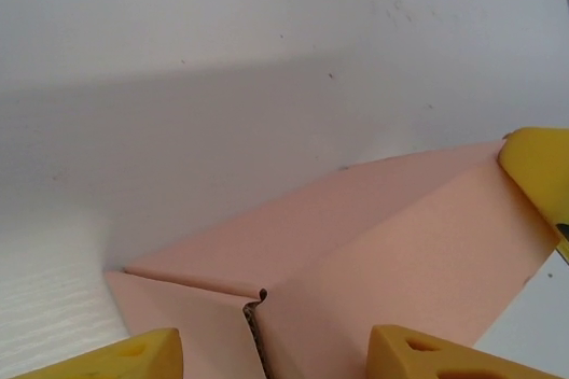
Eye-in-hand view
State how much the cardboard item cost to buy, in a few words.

Can't tell from the photo

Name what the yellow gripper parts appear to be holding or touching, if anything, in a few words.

A pinkish cardboard box

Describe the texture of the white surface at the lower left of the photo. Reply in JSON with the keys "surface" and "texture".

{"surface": "white surface at lower left", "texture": "fine ridges or ripples"}

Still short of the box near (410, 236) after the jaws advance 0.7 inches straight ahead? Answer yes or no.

yes

